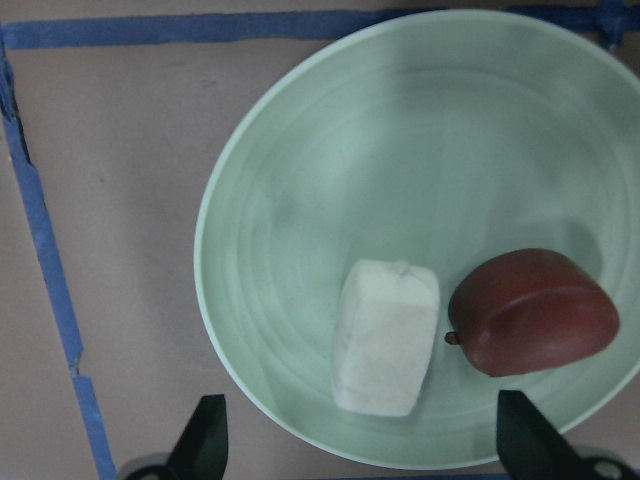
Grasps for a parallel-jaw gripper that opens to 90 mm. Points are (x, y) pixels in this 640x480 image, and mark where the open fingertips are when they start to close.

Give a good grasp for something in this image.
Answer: [[309, 302], [441, 321]]

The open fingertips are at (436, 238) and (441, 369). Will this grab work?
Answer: No

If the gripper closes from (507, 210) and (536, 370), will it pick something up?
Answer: Yes

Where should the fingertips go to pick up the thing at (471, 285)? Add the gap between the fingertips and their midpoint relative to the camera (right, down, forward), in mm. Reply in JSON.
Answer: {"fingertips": [[497, 379], [577, 207]], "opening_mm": 89, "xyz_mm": [94, 26, 205]}

